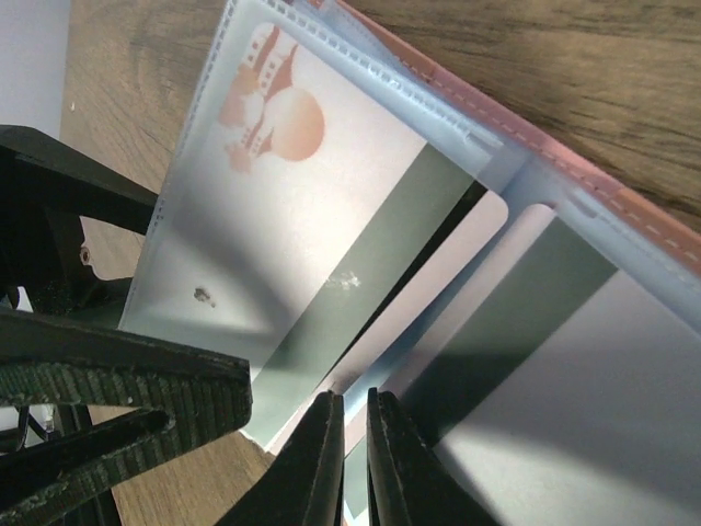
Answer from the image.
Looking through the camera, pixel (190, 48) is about 19.2 cm away.
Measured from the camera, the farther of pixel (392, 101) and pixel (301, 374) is pixel (301, 374).
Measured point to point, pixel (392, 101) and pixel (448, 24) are 3.4 cm apart.
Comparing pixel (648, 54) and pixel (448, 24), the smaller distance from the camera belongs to pixel (648, 54).
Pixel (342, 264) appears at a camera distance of 8.3 cm.
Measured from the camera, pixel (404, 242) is 7.7 cm away.
